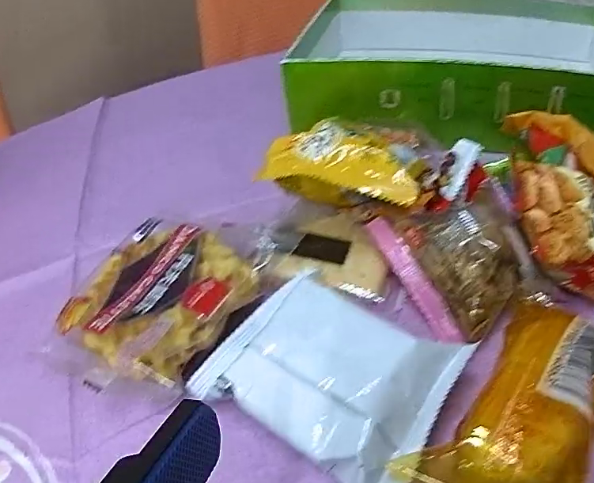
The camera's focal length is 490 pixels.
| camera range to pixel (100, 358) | 19.6 centimeters |
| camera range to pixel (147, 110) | 44.4 centimeters |
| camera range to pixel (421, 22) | 44.8 centimeters |
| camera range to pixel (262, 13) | 69.6 centimeters |
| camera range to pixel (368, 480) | 14.7 centimeters |
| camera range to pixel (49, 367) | 23.1 centimeters |
